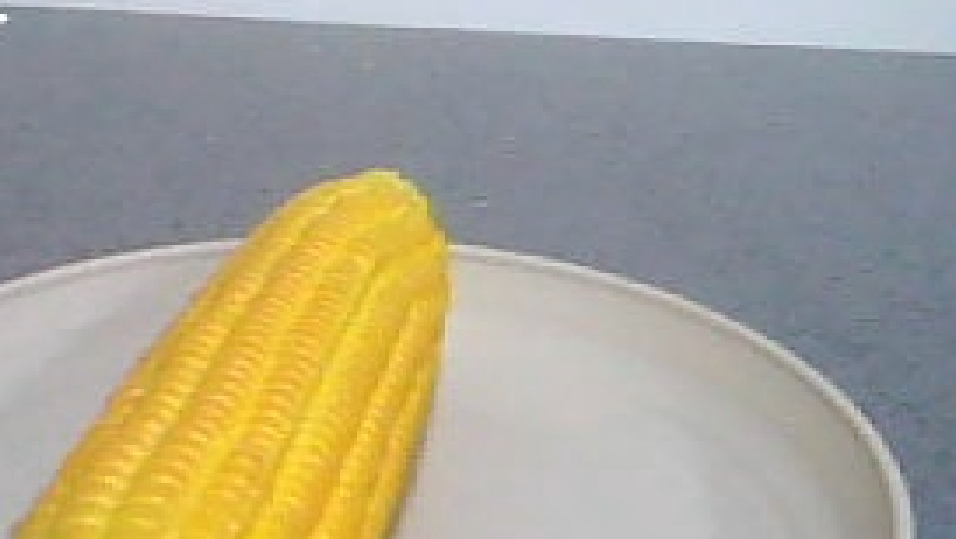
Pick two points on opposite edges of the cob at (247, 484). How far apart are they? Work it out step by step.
Actual size ≈ 4.7 cm
Edge pixels: (94, 427), (386, 536)
Size in pixels = √((386 - 94)² + (536 - 427)²) = 312 px
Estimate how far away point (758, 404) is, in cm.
34.5
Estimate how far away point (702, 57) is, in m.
0.610
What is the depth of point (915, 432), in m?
0.379
